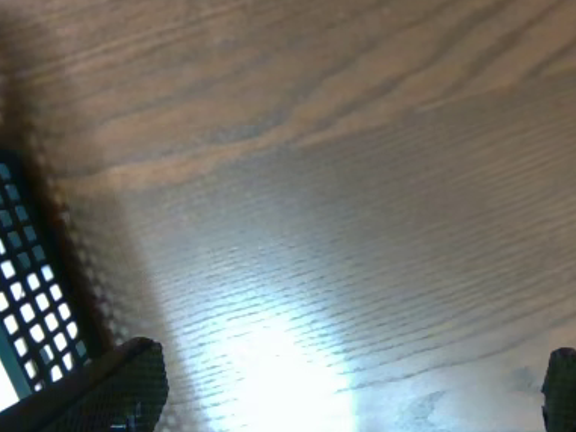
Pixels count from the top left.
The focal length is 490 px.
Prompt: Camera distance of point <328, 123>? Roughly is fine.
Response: approximately 11 inches

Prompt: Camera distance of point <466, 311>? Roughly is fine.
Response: approximately 12 inches

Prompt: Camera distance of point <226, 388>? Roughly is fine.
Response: approximately 13 inches

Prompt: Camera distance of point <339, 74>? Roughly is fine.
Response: approximately 11 inches

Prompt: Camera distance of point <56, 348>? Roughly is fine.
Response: approximately 11 inches

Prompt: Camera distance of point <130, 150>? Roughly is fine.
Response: approximately 12 inches

